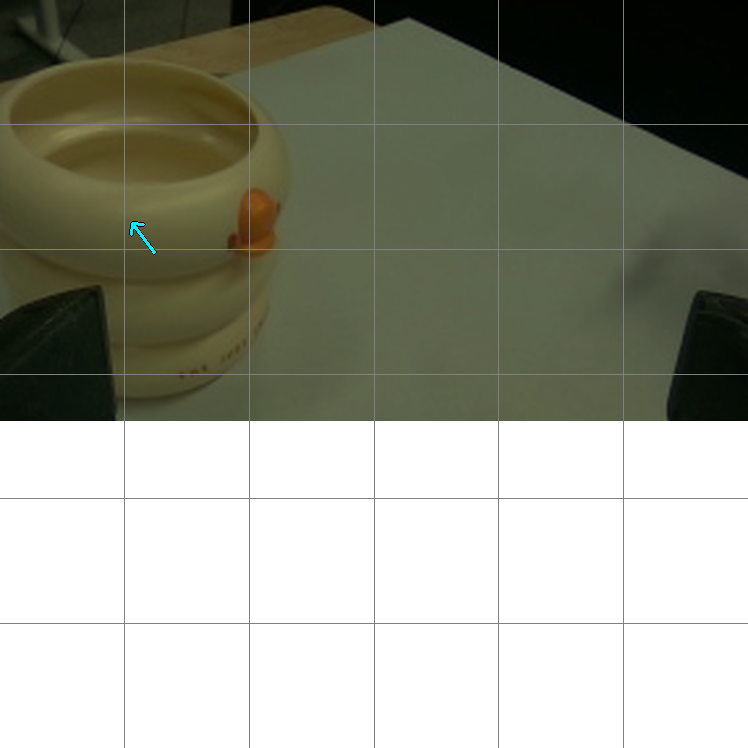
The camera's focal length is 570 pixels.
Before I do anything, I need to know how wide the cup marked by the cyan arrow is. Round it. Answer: approx. 0.10 m
